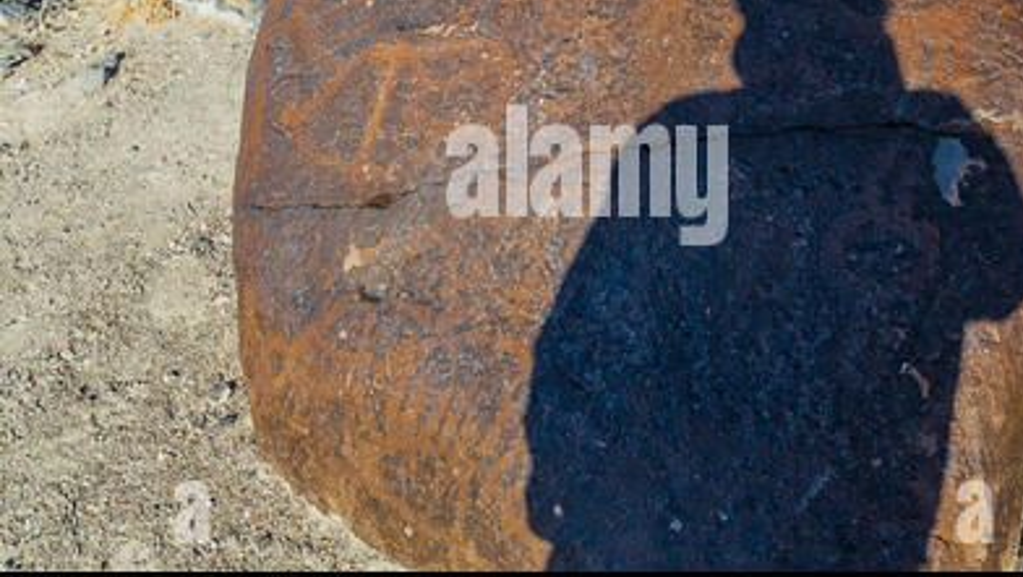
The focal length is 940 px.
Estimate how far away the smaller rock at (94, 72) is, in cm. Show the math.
Edge pixels: (74, 89), (126, 54)
Physical size ≈ 27.1 cm
Size in the image = √((126 - 74)² + (89 - 54)²) = 63 px
Distance = focal length × physical size / size in the image = 940 × 27.1 / 63 = 404.3 cm
